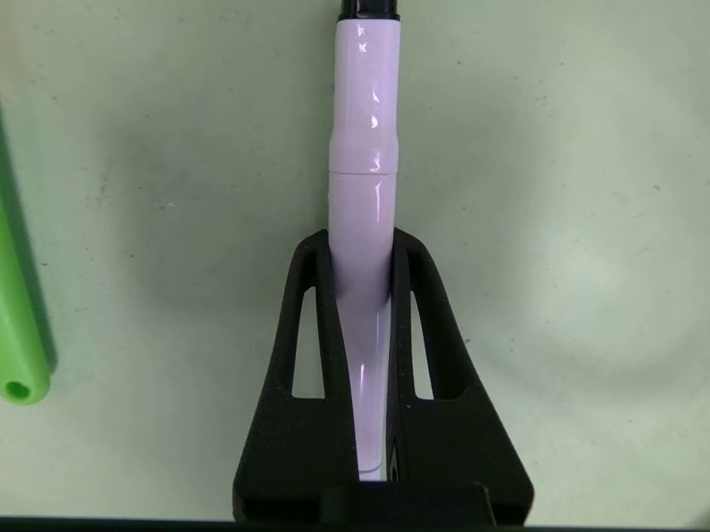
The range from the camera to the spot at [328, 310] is 5.0 in.
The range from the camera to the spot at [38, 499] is 5.6 in.
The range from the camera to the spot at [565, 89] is 4.9 in.
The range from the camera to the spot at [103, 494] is 5.7 in.
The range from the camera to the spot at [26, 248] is 4.7 in.
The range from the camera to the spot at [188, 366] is 5.3 in.
